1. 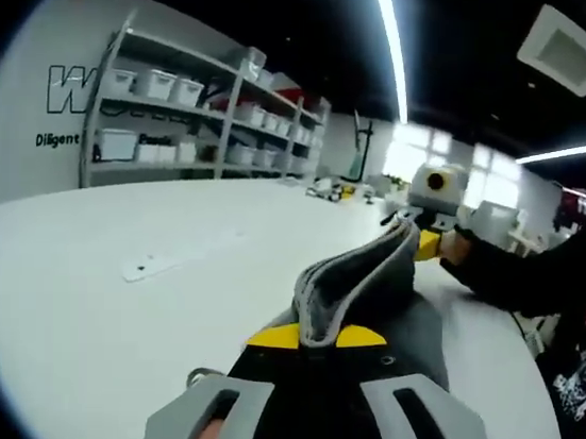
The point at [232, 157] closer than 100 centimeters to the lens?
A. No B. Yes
A
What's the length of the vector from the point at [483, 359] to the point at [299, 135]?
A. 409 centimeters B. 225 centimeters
A
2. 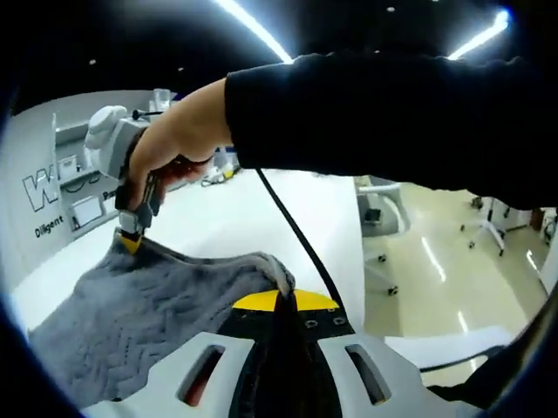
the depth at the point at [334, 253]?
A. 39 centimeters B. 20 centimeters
B
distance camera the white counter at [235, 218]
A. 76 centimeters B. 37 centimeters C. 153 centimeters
B
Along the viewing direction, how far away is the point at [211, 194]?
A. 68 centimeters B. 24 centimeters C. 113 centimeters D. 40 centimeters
A
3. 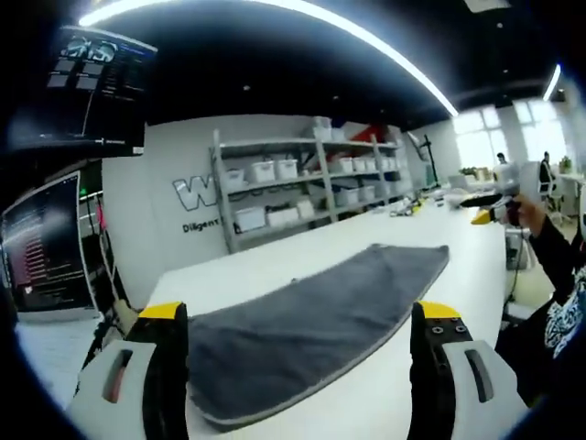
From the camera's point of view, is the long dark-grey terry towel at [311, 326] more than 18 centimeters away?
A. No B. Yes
B
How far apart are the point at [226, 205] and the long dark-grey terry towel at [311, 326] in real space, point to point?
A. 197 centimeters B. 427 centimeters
A
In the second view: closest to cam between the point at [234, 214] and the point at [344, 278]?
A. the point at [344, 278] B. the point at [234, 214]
A
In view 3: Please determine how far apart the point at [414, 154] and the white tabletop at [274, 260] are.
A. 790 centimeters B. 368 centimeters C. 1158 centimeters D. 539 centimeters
D
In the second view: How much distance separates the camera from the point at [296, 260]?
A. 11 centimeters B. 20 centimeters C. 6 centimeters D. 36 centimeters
B
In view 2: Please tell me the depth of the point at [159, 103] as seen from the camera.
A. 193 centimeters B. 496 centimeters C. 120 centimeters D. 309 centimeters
A
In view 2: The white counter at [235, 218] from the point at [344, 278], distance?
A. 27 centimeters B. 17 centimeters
A
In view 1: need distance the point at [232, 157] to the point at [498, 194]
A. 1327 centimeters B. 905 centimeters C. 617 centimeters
C
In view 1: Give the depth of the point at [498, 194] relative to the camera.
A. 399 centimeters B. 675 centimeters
A
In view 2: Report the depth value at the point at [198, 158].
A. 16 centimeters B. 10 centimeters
A
